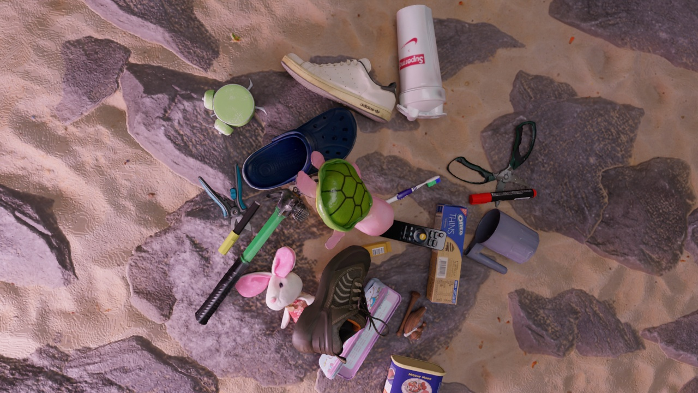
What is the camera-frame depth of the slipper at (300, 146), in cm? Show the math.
Edge pixels: (244, 180), (356, 123)
Actual size across the line of sight ≈ 24.7 cm
Size in pixels = √((356 - 244)² + (180 - 123)²) = 126 px
Focal length ≈ 500 px
Distance from the camera = focal length × actual size / size in pixels = 500 × 24.7 / 126 = 98.0 cm
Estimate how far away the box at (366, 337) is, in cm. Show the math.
Edge pixels: (388, 286), (329, 379)
Actual size across the line of sight ≈ 22.3 cm
Size in pixels = √((388 - 329)² + (379 - 286)²) = 110 px
Distance from the camera = focal length × actual size / size in pixels = 500 × 22.3 / 110 = 101.4 cm
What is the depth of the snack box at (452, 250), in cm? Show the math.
Edge pixels: (452, 204), (440, 303)
Actual size across the line of sight ≈ 20.9 cm
Size in pixels = √((452 - 440)² + (303 - 204)²) = 100 px
Distance from the camera = focal length × actual size / size in pixels = 500 × 20.9 / 100 = 104.5 cm
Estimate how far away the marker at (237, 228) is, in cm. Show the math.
Edge pixels: (257, 202), (221, 254)
Actual size across the line of sight ≈ 12.6 cm
Size in pixels = √((257 - 221)² + (254 - 202)²) = 63 px
Distance from the camera = focal length × actual size / size in pixels = 500 × 12.6 / 63 = 100.0 cm
